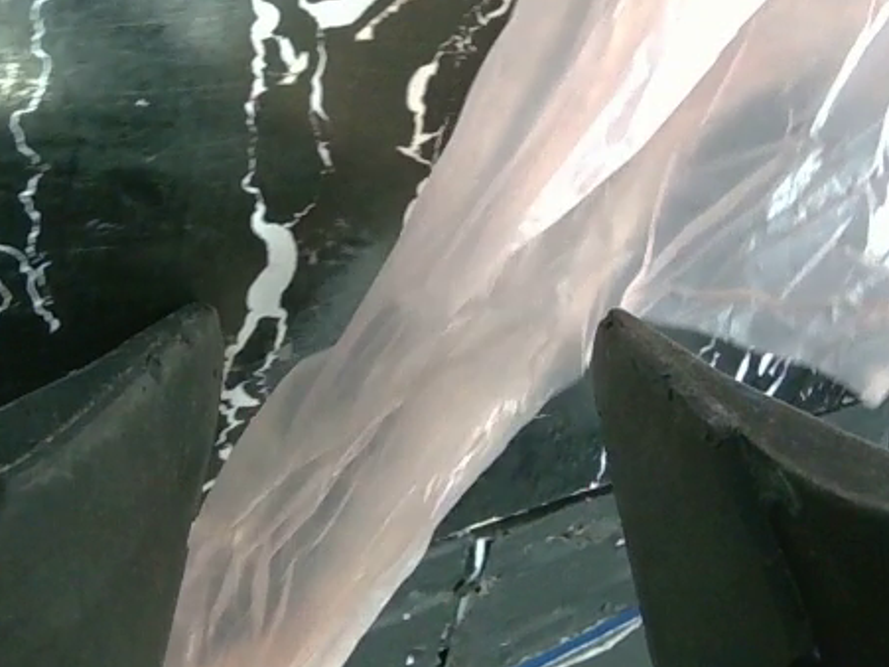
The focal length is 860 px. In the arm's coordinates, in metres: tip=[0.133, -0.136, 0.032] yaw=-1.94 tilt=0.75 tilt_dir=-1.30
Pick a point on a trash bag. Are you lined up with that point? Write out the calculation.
Trash bag: pixel (864, 131)
Going straight down, the gripper lands at: (335, 270)
Offset right in the picture ≈ 0.182 m
Offset up in the picture ≈ -0.009 m (measured in the arm's xy plane; from this camera angle, the point appears above the landing spot)
Picture right, in the arm's axes = (cos(yaw), sin(yaw)) = (cos(-1.94), sin(-1.94)) = (-0.361, -0.933)
Picture up, in the arm's axes = (-sin(yaw), cos(yaw)) = (0.933, -0.361)
Move = offset right × picture right + offset up × picture up = 0.182 × (-0.361, -0.933) + (-0.009) × (0.933, -0.361) = (-0.074, -0.167) m
New position = tip + move = (0.133, -0.136) + (-0.074, -0.167) = (0.059, -0.303) m
Length of the move = √((-0.074)² + (-0.167)²) = 0.183 m
Lined up (within 0.02 m)? 0.183 ≥ 0.02, so no
